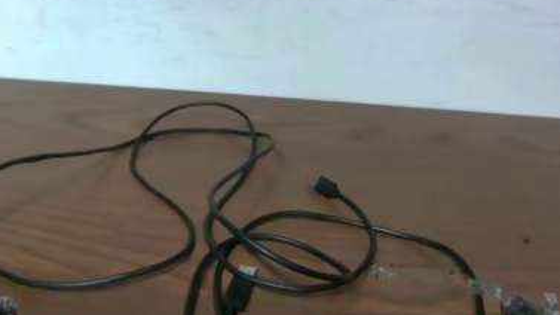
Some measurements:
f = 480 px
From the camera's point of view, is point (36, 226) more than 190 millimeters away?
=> yes
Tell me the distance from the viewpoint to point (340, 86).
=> 600 millimeters
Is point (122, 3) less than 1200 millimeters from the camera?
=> yes
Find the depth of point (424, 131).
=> 552 millimeters
